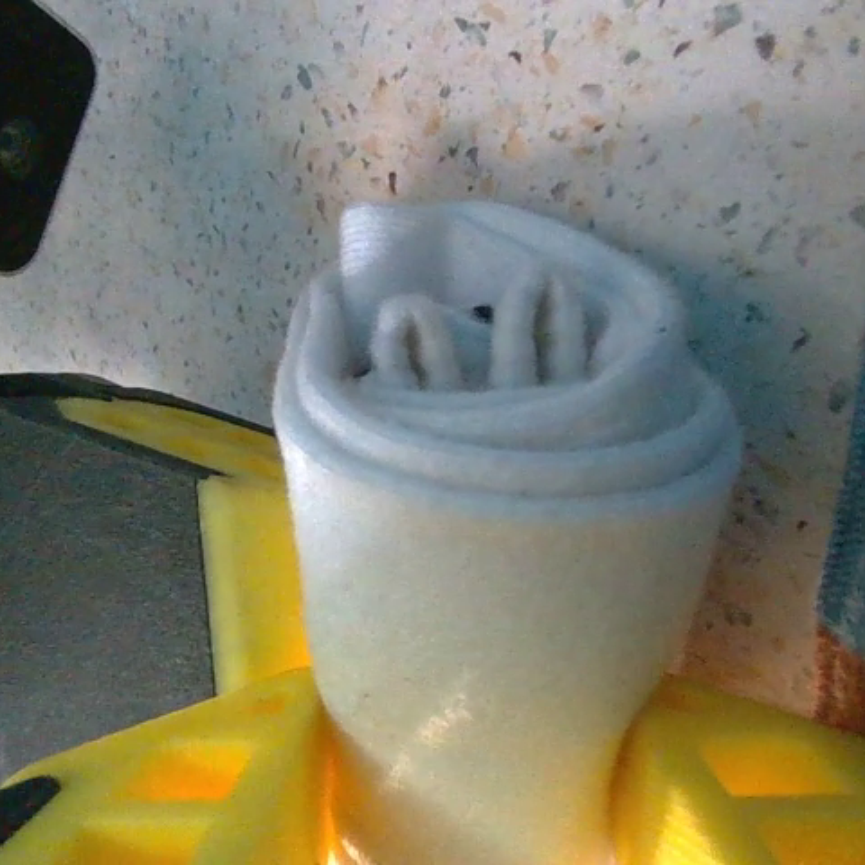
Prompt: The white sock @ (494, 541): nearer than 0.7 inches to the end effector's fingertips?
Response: No

